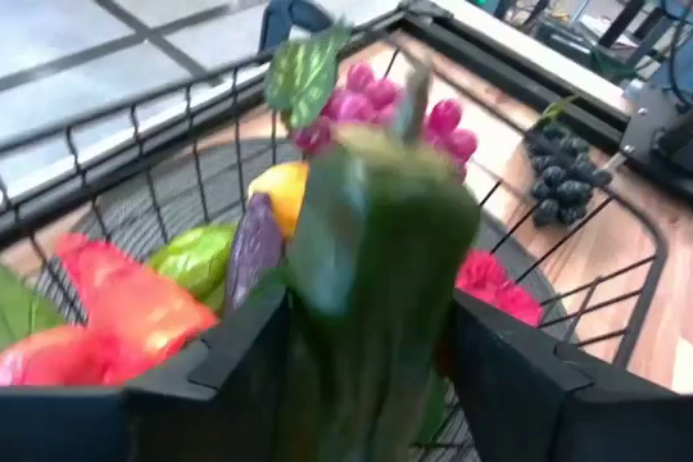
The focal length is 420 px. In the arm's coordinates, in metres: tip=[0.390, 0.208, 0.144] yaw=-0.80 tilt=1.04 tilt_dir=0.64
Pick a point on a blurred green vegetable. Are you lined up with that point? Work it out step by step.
Blurred green vegetable: at (377, 244)
Where the gripper would land, going straight down: (372, 307)
Error right in the image ≈ -0.008 m
Error up in the image ≈ -0.004 m
Image right, in the arm's axes = (cos(yaw), sin(yaw)) = (cos(-0.80), sin(-0.80)) = (0.697, -0.717)
Image up, in the arm's axes = (-sin(yaw), cos(yaw)) = (0.717, 0.697)
Move = error right × image right + error up × image up = -0.008 × (0.697, -0.717) + (-0.004) × (0.717, 0.697) = (-0.008, 0.003) m
Goal = tip + move = (0.390, 0.208) + (-0.008, 0.003) = (0.382, 0.211) m
Length of the move = √((-0.008)² + 0.003²) = 0.009 m
Lined up (within 0.02 m)? 0.009 < 0.02, so yes
